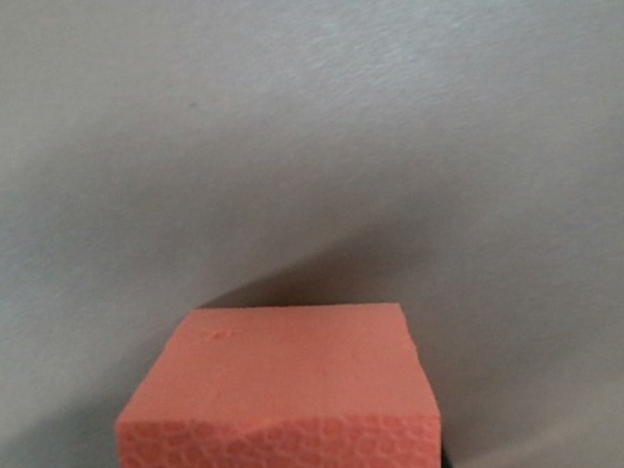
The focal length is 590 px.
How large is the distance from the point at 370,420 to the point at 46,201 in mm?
102

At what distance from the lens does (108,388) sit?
16.2cm

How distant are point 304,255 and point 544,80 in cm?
7.6

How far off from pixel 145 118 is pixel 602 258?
0.410ft

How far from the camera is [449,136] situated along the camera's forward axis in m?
0.148

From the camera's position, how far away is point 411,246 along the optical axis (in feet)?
0.505

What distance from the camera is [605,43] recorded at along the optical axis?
0.143 meters

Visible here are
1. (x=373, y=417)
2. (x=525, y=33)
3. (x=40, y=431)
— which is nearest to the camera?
(x=373, y=417)

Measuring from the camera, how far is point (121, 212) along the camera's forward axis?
0.153 meters

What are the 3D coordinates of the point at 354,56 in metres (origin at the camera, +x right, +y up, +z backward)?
(0.011, 0.044, -0.145)

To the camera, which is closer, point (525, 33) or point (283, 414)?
point (283, 414)

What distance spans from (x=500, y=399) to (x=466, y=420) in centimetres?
1.1

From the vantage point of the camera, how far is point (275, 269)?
156mm

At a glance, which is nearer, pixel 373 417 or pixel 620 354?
pixel 373 417

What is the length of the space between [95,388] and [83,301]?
25 mm

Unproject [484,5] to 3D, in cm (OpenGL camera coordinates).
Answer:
(4.2, 5.6, -14.2)

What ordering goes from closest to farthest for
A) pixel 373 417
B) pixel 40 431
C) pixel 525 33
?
pixel 373 417 < pixel 525 33 < pixel 40 431

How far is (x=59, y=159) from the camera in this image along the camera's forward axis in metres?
0.150

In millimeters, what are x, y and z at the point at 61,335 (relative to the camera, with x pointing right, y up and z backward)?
(-68, -28, -160)

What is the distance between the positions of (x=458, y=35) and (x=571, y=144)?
0.041 m

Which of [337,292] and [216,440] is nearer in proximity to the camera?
[216,440]

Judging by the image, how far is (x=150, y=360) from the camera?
16.1cm

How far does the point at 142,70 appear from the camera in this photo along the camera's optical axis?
0.478 feet
